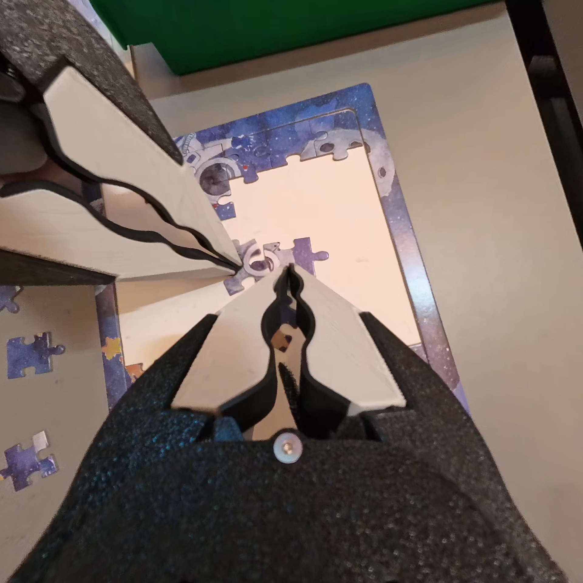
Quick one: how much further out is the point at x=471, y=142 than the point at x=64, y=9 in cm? 8.6 cm
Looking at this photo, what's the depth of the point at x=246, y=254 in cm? 16.3 cm
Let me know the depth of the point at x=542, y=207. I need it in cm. 14.8 cm
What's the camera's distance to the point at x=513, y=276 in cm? 14.6 cm
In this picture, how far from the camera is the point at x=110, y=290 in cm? 16.9 cm
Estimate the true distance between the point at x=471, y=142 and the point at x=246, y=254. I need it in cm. 16.2 cm
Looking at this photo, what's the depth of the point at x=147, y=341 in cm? 16.2 cm
